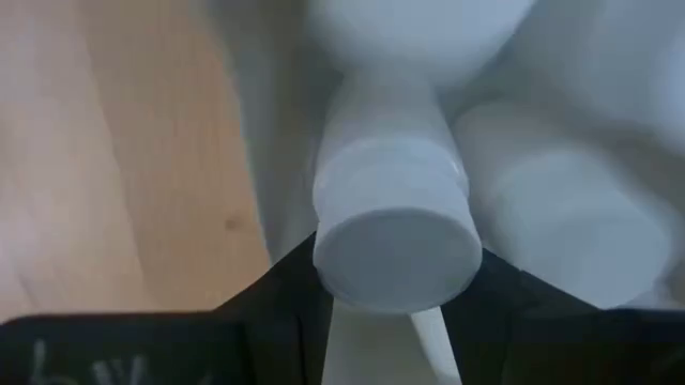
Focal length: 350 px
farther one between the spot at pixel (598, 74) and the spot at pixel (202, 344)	spot at pixel (598, 74)
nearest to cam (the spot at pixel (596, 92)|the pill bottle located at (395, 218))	pill bottle located at (395, 218)
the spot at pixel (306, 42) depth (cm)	12.6
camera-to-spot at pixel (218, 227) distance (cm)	17.2
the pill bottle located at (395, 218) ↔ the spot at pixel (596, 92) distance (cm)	10.9
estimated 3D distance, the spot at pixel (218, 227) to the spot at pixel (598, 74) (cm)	17.2
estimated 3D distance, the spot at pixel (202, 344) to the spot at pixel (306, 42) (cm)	11.6
